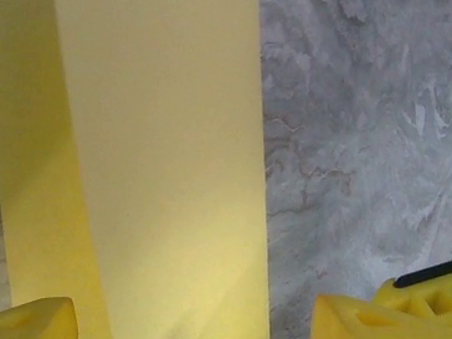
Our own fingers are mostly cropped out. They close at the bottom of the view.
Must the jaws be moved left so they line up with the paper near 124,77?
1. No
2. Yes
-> 2
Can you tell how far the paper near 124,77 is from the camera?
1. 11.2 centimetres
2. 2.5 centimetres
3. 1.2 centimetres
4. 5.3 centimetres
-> 1
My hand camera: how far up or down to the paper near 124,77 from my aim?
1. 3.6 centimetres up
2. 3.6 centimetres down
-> 1
